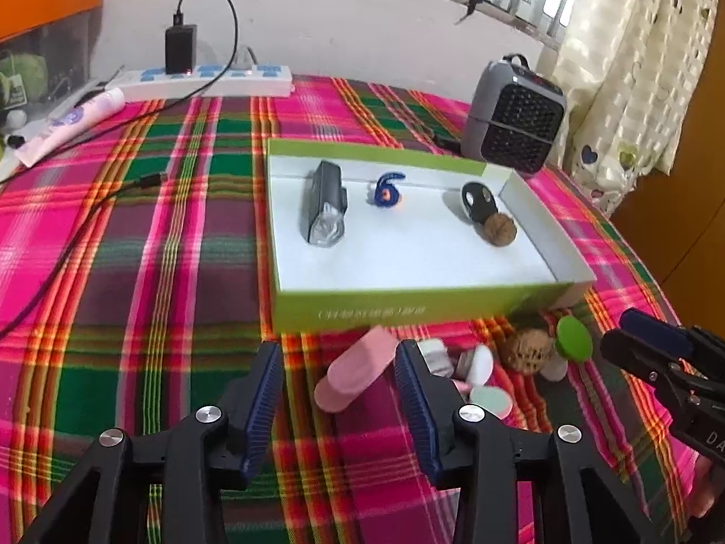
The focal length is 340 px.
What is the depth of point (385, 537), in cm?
10.8
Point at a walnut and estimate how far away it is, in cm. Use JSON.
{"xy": [500, 231], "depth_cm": 24.5}
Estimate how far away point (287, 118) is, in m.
0.347
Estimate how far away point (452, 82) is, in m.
0.590
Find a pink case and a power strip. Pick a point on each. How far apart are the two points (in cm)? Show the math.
Pink case: at (355, 373), depth ≈ 13.8 cm
Power strip: at (206, 75), depth ≈ 35.2 cm
Offset across the image ≈ 33.1 cm
Depth offset = 35.2 - 13.8 = 21.4 cm
Total distance = √(offset across the image² + depth offset²) = √(33.1² + 21.4²) = 39.4 cm
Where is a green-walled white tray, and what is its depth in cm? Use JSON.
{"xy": [421, 313], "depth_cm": 18.0}
